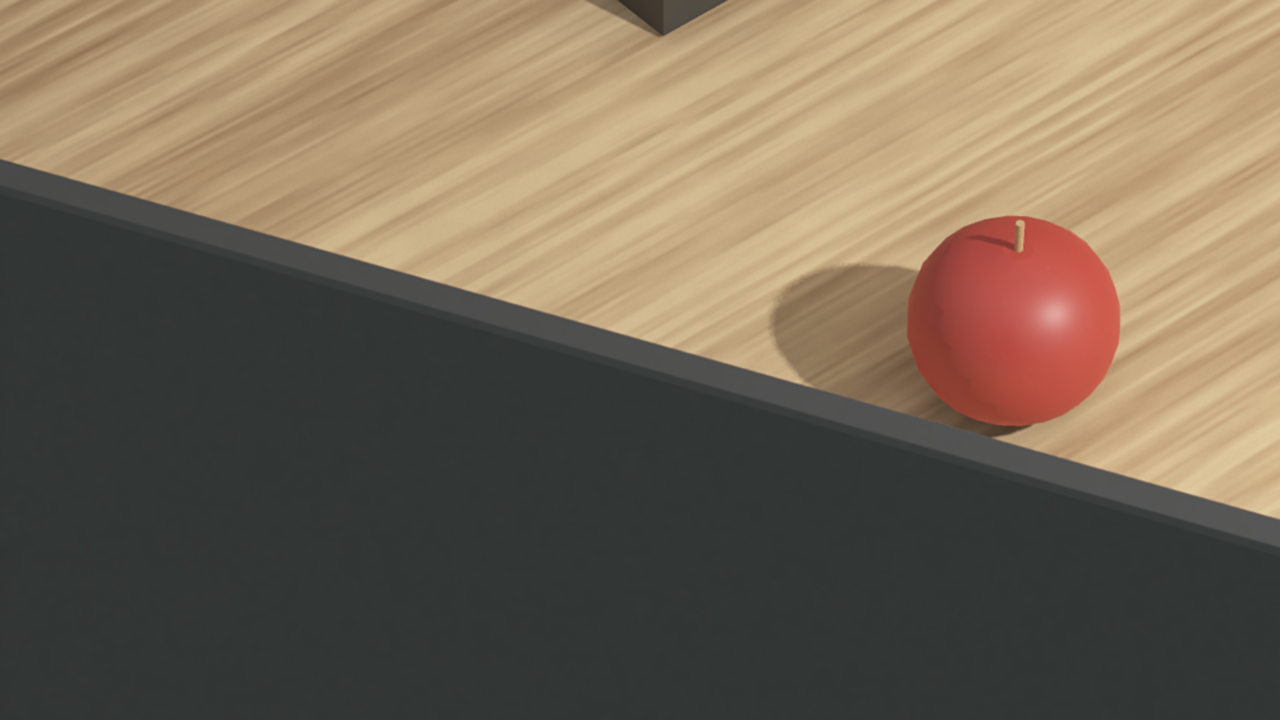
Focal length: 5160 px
> What's the distance from my viewpoint to pixel [573, 475]? Report lengths in meters.
0.89 m
> How far does the camera sit from pixel [1095, 359]? Report lengths in meters.
1.47 m
> the depth at pixel [1067, 276]? Report lengths in meters.
1.46 m
> How much distance separates the camera from pixel [658, 333]? Report lengths in meters.
1.52 m
> Nearer to camera: pixel [292, 421], or pixel [22, 150]?
pixel [292, 421]
